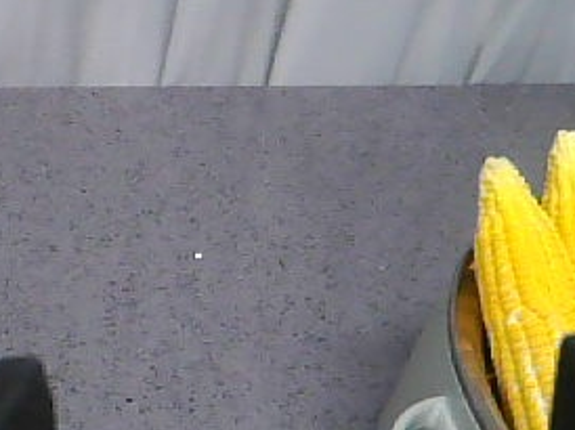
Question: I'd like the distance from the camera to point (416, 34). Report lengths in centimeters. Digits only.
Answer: 80.7

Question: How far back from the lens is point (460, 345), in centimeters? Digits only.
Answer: 40.5

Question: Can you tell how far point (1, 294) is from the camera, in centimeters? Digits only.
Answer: 56.0

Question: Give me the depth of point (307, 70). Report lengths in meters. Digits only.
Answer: 0.780

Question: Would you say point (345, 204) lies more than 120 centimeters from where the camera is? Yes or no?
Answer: no

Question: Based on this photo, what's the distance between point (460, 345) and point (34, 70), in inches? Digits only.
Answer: 16.1

